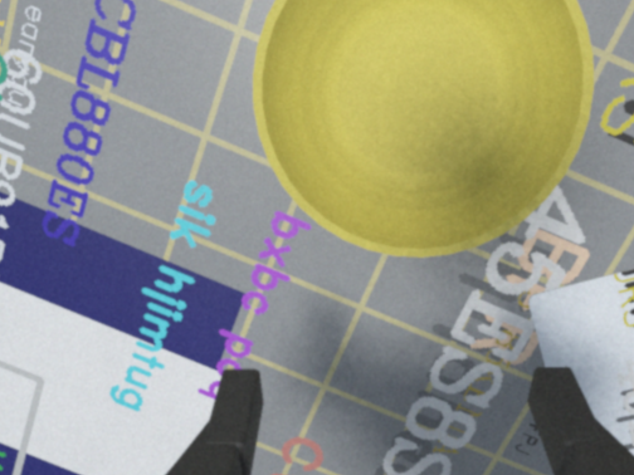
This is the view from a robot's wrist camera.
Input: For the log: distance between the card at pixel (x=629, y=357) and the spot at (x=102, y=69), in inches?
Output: 8.8 in
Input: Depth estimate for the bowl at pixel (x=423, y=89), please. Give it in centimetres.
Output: 18.5 cm
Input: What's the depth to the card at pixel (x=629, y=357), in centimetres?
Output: 20.4 cm
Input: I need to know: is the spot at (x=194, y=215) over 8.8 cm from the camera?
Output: Yes
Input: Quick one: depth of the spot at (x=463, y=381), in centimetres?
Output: 21.8 cm
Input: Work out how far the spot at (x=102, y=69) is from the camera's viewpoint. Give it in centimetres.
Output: 20.4 cm
